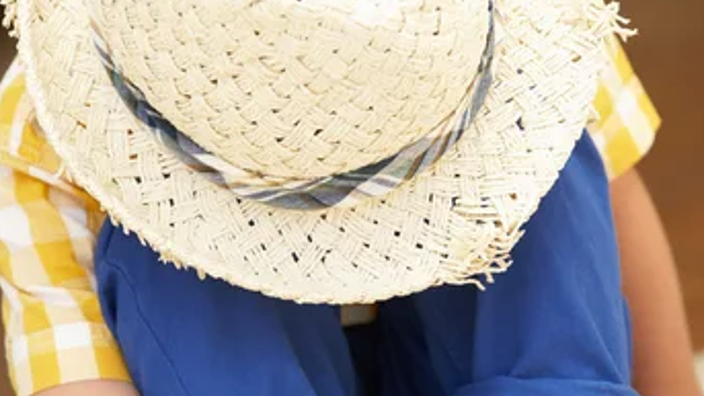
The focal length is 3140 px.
Please give distance of the point at x=567, y=120 from the straw hat at x=306, y=27. Reply in plain English.
Just about 0.17 m.

Compute the depth of the straw hat in camera coordinates. Reply in plain English.
That's 1.35 m.

Please report the distance between the lens and the point at x=475, y=198. Reply in plain English.
It's about 1.44 m away.

I want to know how far the hat brim is from the camera. Reply in plain English.
Depth: 1.44 m.

Looking at this photo, what's the depth of the point at x=302, y=368? Reply in plain English.
Somewhere near 1.48 m.

If I drew a straight line from the point at x=475, y=198 to the hat brim at x=380, y=228, how long would it be? Reply in plain English.
Around 0.05 m.

